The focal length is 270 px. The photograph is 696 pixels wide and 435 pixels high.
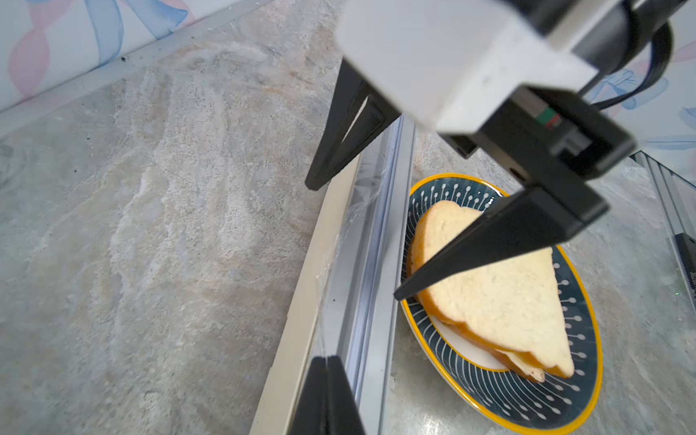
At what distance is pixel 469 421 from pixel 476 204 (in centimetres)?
18.1

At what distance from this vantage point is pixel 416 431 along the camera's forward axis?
7.81 inches

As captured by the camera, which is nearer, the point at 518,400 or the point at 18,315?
the point at 18,315

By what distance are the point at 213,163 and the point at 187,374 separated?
151 millimetres

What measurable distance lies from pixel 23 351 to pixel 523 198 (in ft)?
0.832

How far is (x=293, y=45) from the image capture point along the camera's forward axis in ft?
1.147

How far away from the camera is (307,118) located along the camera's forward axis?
0.298m

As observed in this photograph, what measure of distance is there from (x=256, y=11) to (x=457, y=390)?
0.447m

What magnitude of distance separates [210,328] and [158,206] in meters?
0.095

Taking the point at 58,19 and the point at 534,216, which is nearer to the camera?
the point at 534,216

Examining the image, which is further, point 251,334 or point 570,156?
point 251,334

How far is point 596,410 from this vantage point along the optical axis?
10.69 inches

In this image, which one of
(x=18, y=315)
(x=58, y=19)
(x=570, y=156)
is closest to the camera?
(x=570, y=156)

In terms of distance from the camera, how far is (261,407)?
0.156 m

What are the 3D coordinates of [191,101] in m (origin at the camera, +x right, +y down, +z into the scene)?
(-0.151, -0.105, 0.250)

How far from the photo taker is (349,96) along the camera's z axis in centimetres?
12.5

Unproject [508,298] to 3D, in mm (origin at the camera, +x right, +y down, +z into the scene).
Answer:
(124, 59, 226)

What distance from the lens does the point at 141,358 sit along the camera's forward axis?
155mm

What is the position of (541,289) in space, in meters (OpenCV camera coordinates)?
(0.160, 0.056, 0.245)

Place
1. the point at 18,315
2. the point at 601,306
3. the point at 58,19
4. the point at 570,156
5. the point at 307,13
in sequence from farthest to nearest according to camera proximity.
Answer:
the point at 307,13
the point at 601,306
the point at 58,19
the point at 18,315
the point at 570,156

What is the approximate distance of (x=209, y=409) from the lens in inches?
6.22

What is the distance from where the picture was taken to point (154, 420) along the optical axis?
0.481ft

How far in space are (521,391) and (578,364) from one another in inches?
2.21
